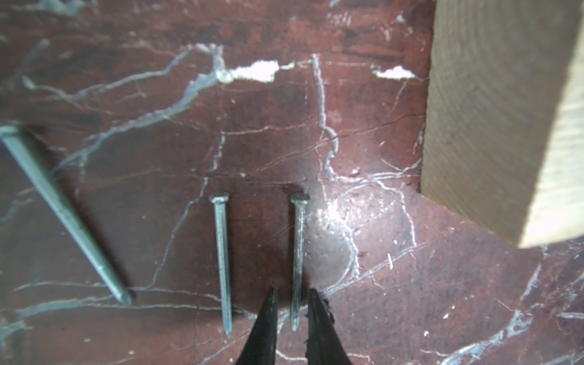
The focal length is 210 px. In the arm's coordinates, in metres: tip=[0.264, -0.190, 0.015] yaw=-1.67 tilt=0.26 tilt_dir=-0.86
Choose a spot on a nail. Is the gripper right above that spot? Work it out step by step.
Nail: pixel (298, 246)
Spot straight below the gripper: (291, 297)
Gap right in the image ≈ 0.004 m
Gap up in the image ≈ 0.023 m
Image right, in the arm's axes = (cos(yaw), sin(yaw)) = (cos(-1.67), sin(-1.67)) = (-0.099, -0.995)
Image up, in the arm's axes = (-sin(yaw), cos(yaw)) = (0.995, -0.099)
Move = gap right × image right + gap up × image up = 0.004 × (-0.099, -0.995) + 0.023 × (0.995, -0.099) = (0.022, -0.006) m
New position = tip + move = (0.264, -0.190) + (0.022, -0.006) = (0.286, -0.196) m
Length of the move = √(0.022² + (-0.006)²) = 0.023 m
Lined up (within 0.02 m)? 0.023 ≥ 0.02, so no
